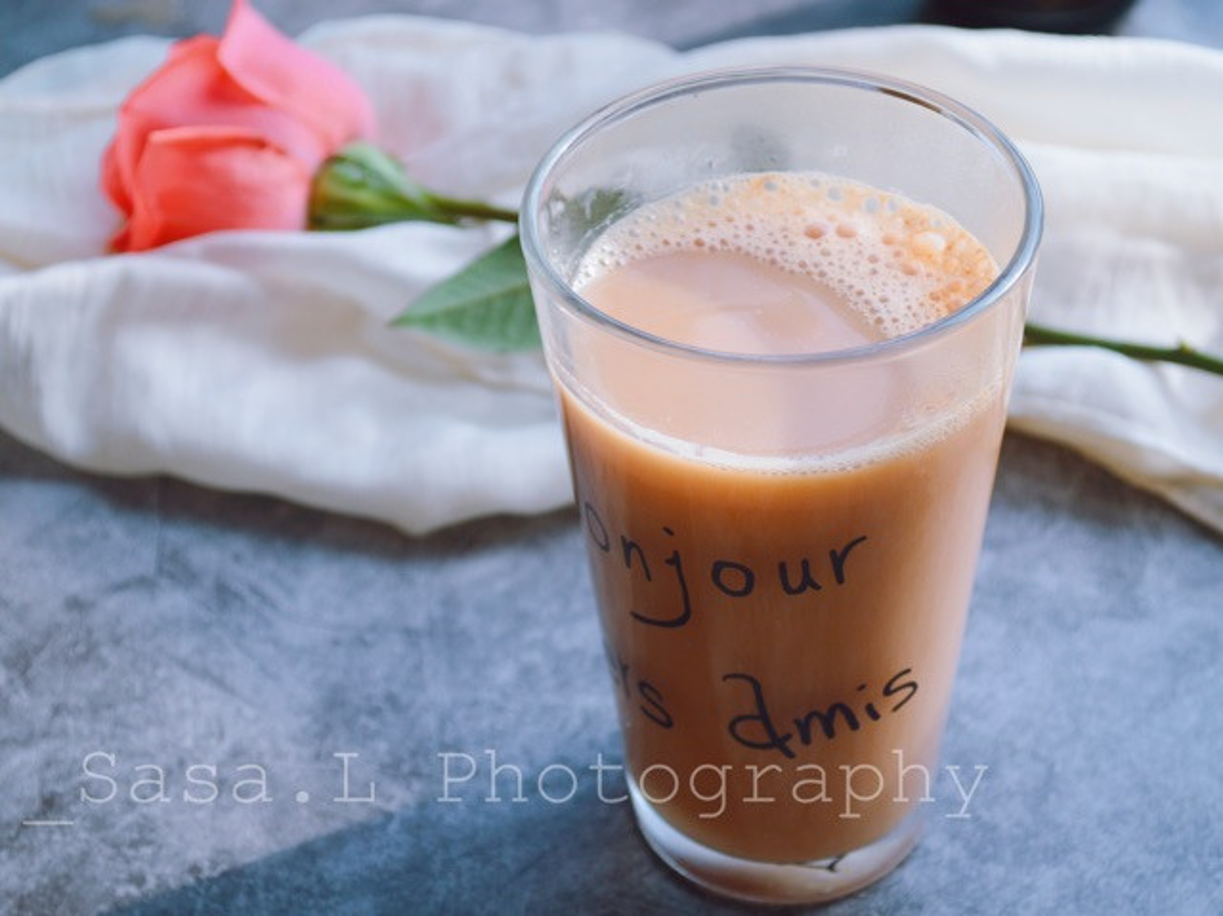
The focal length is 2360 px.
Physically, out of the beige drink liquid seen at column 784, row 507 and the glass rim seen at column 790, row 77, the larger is the beige drink liquid.
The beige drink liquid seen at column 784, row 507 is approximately 0.07 m in width.
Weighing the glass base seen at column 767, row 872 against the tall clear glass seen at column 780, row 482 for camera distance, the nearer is the tall clear glass.
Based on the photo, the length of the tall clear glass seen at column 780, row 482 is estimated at 0.14 m.
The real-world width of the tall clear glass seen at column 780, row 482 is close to 0.07 m.
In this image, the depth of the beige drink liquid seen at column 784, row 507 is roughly 0.38 m.
